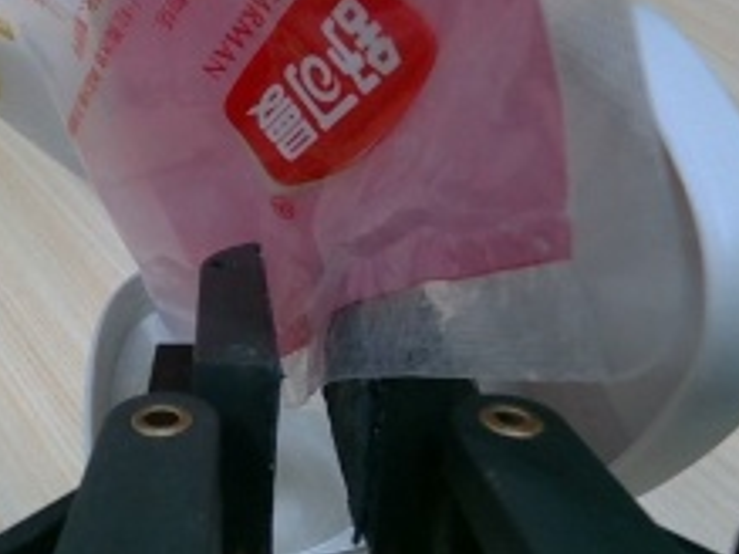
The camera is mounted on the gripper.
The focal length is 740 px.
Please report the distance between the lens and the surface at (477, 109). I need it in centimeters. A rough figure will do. About 7 centimeters.
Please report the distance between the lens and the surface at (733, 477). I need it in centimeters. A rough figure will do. About 27 centimeters.
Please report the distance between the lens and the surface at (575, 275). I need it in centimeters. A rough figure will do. About 8 centimeters.
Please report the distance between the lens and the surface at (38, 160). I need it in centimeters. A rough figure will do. About 32 centimeters.
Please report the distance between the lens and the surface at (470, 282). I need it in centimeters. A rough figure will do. About 8 centimeters.
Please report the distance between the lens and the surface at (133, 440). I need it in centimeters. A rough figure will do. About 7 centimeters.
